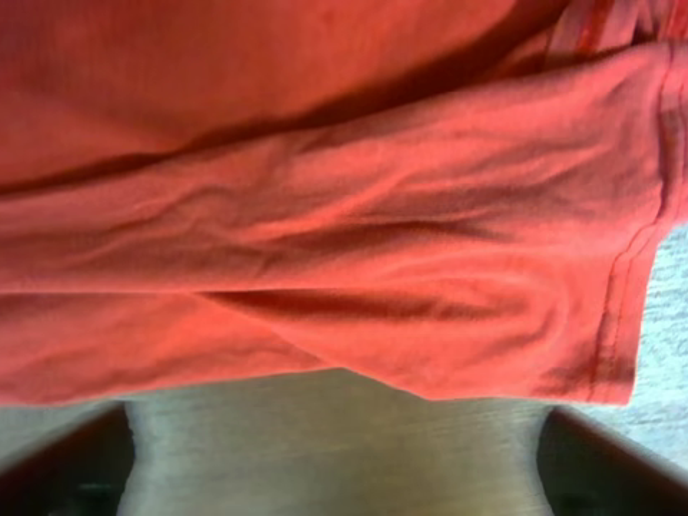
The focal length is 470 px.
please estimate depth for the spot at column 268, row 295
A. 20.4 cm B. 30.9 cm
A. 20.4 cm
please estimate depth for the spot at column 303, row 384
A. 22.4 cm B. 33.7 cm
A. 22.4 cm
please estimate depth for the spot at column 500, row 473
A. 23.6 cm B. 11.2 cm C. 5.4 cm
A. 23.6 cm
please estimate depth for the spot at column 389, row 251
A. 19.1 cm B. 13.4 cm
A. 19.1 cm
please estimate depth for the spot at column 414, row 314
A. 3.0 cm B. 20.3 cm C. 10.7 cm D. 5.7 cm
B. 20.3 cm
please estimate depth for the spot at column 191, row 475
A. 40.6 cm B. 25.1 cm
B. 25.1 cm
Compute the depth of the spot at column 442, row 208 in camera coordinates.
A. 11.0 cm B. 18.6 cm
B. 18.6 cm
